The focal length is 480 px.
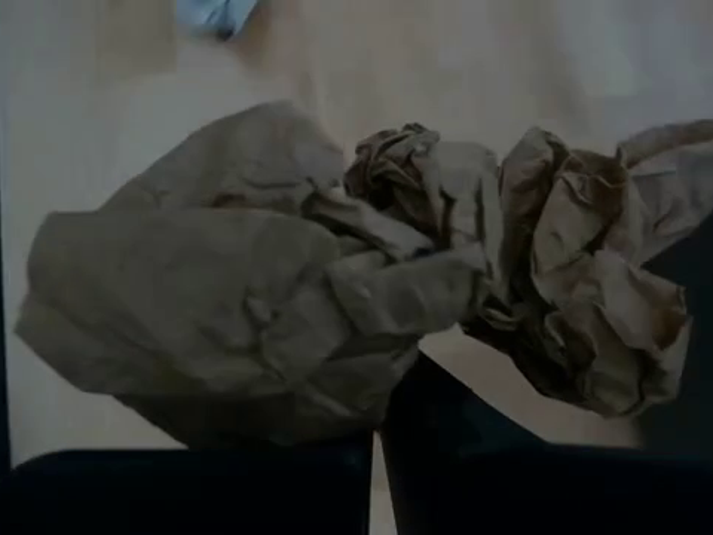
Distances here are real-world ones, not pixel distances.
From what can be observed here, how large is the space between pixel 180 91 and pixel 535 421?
31.8 centimetres

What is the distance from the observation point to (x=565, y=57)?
31.7cm

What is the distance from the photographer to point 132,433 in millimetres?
275

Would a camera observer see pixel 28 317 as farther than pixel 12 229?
No

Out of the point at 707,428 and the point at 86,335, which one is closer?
the point at 86,335

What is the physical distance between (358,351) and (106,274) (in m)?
0.039

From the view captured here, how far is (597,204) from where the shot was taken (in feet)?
0.293

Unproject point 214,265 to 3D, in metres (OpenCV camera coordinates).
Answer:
(-0.021, 0.000, 0.067)

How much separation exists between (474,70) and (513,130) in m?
0.048

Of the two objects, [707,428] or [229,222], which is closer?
[229,222]

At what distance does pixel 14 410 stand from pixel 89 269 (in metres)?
0.282

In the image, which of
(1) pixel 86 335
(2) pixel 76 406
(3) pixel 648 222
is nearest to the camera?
(1) pixel 86 335

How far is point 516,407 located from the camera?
0.990 ft

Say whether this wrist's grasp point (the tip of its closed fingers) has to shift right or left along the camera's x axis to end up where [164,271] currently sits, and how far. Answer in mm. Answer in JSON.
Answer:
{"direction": "left", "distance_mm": 33}

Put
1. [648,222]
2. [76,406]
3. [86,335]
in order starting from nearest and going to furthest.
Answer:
[86,335] → [648,222] → [76,406]

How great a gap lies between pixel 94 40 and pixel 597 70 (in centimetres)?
34.5

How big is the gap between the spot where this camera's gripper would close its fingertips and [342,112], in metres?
0.234

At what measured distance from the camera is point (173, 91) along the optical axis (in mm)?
311

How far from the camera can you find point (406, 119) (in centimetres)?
30.9

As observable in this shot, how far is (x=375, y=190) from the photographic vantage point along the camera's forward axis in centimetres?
8.3

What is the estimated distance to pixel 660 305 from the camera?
3.28 inches

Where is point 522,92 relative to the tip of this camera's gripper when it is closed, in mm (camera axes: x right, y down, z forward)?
(103, -133, 204)

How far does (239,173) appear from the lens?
7.5 cm

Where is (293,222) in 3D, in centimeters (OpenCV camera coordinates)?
(-0.9, -0.7, 6.9)

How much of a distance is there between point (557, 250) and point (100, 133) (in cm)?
31.5

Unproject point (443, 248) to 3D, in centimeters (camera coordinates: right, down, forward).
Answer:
(1.4, -0.3, 7.5)

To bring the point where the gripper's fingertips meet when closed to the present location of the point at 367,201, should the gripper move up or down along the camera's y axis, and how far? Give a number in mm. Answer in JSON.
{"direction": "up", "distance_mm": 30}
